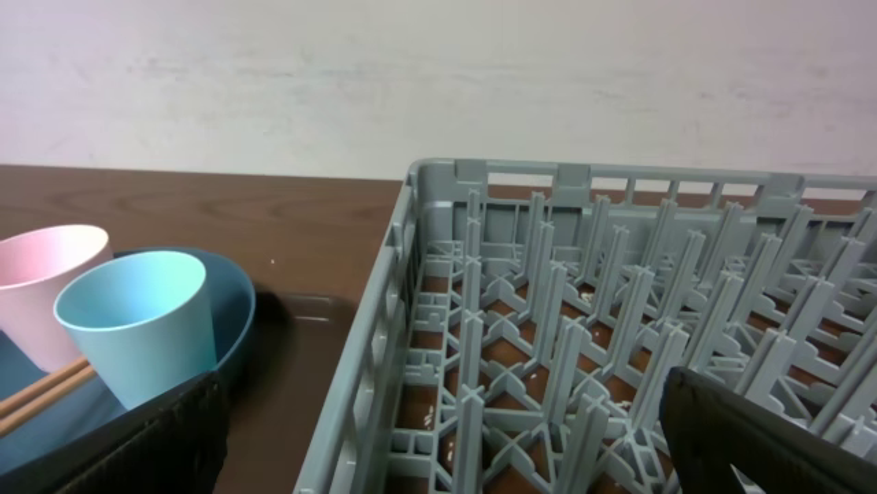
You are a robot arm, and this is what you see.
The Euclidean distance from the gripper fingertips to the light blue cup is 27 centimeters.
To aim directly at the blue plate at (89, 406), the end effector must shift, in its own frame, down.
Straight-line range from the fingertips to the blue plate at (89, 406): 30 centimeters.
